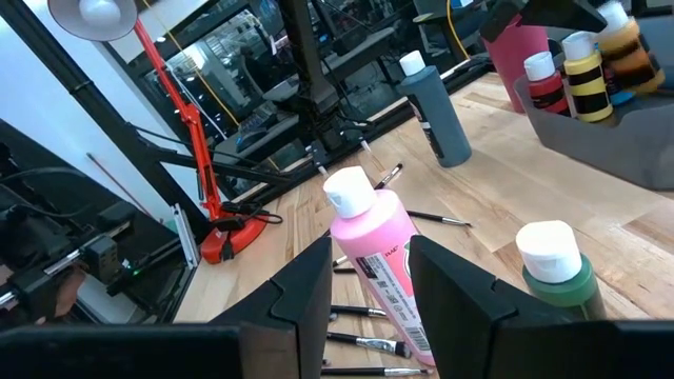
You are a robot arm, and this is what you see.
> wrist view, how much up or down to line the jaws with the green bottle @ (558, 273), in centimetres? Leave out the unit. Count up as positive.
-4.2
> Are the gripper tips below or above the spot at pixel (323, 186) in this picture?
Below
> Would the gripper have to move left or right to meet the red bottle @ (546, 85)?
right
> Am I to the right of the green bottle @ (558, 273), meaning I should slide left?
No
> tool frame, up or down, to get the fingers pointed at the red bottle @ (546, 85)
up
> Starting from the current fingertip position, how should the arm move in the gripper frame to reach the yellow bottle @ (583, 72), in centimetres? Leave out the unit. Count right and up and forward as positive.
(25.5, 4.7, 30.0)
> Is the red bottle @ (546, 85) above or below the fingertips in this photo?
Above
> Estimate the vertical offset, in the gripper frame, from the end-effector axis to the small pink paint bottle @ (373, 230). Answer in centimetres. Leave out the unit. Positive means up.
-3.7
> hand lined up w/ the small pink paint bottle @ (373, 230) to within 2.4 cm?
No
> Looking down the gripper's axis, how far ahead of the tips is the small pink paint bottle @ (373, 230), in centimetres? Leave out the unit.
8.4
